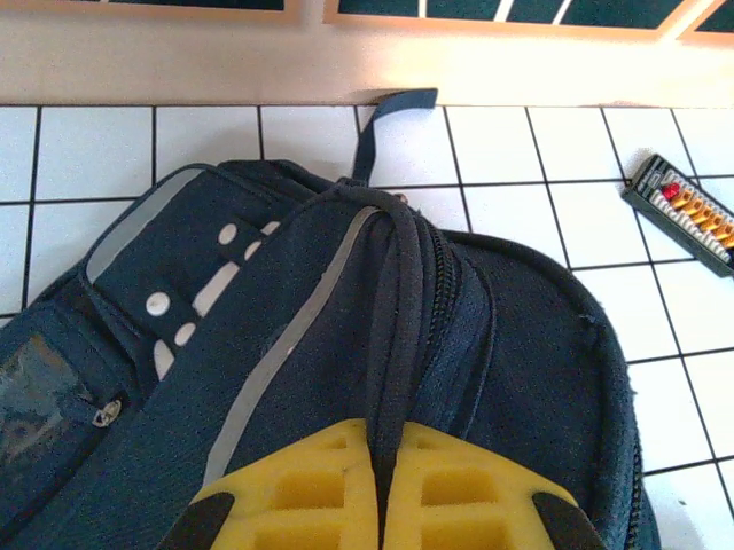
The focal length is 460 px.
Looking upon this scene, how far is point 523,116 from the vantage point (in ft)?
1.69

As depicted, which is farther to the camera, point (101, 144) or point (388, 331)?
point (101, 144)

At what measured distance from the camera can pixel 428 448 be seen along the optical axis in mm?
78

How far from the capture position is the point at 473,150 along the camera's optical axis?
0.49 meters

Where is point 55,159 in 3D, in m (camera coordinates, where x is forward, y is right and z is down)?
(0.407, -0.280, -0.107)

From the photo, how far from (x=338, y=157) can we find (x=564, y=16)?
24.0 centimetres

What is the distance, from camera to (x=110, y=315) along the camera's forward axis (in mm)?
280

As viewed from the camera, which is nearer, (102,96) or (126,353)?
(126,353)

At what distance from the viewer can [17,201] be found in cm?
39.0

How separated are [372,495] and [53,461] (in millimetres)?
309

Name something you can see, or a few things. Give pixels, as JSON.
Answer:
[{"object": "bag", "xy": [516, 355]}, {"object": "dark strap", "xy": [396, 298]}]

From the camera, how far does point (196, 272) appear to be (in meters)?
0.32

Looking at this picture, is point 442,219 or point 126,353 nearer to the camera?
point 126,353

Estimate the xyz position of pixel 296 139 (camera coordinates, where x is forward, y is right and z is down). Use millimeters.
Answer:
(455, -69, -139)

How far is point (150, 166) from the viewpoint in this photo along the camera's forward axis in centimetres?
42.0

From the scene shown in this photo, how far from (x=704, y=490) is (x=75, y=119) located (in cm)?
68.3

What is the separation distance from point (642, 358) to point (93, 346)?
1.572ft

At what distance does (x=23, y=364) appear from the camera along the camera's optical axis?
0.29 metres
